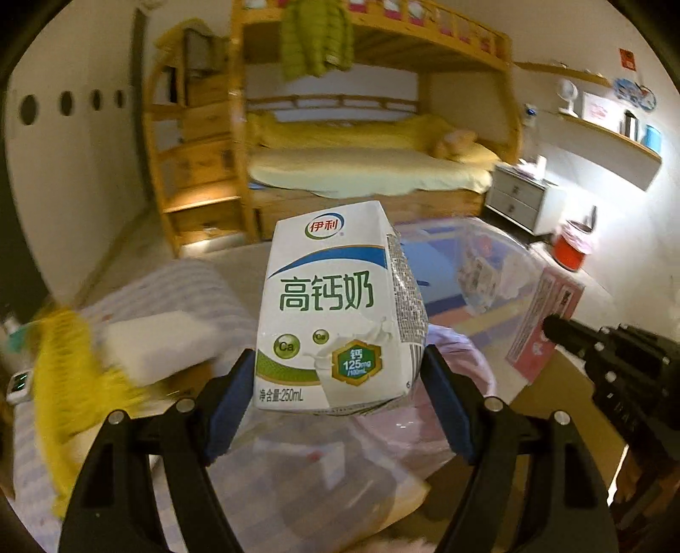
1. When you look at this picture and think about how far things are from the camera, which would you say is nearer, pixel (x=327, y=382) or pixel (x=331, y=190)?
Pixel (x=327, y=382)
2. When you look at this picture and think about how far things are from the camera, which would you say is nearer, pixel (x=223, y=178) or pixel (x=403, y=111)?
Pixel (x=223, y=178)
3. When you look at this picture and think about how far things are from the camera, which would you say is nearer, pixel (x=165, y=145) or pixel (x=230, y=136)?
Pixel (x=230, y=136)
